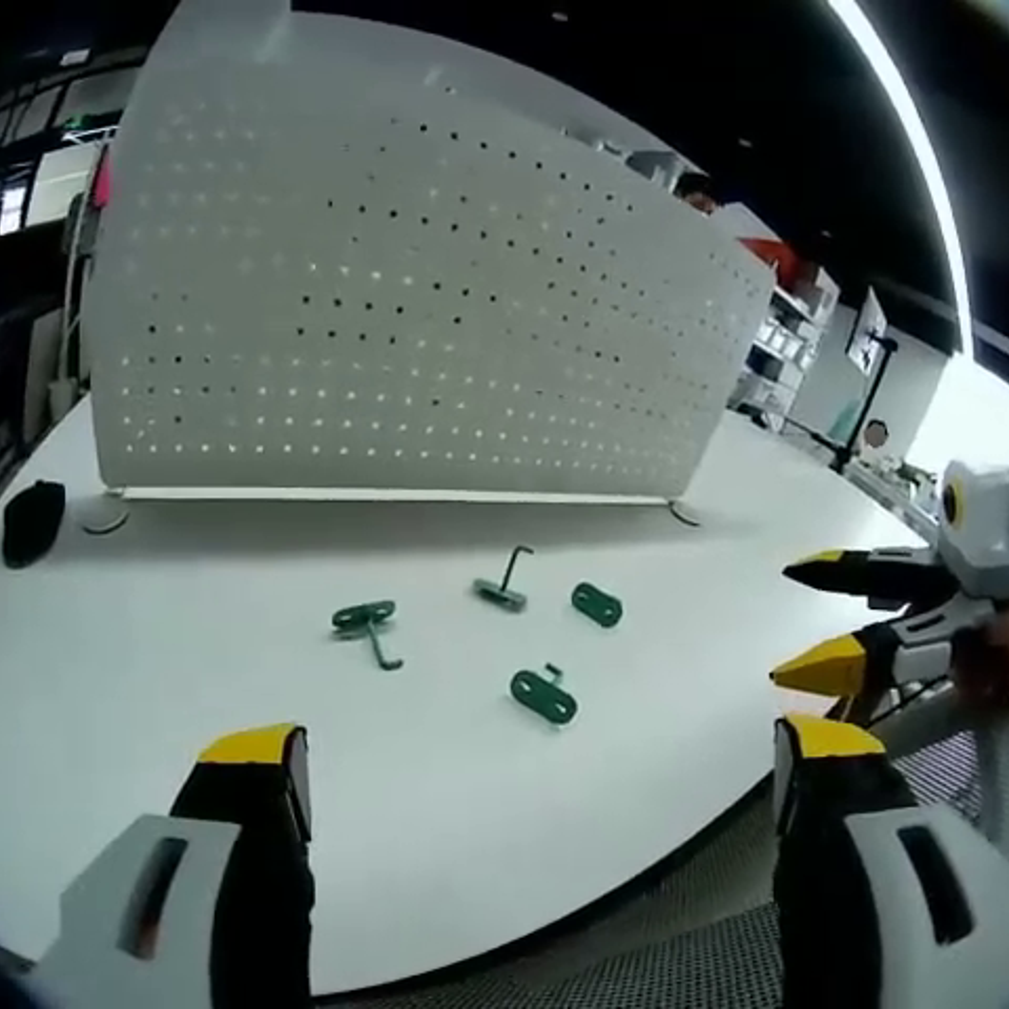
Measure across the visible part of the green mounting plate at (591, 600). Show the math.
True size: about 4.5 cm
Opposite edges: (574, 588), (619, 619)
Size in the image = sqrt((619 - 574)^2 + (619 - 588)^2) = 55 px
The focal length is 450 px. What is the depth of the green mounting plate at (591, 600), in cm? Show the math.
Distance = focal length * true size / size in the image = 450 * 4.5 / 55 = 36.8 cm
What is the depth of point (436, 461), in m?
0.421
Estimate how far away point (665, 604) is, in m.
0.411
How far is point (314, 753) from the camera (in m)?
0.189
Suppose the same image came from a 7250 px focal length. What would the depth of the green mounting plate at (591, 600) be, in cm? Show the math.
Distance = focal length * true size / size in the image = 7250 * 4.5 / 55 = 593.2 cm
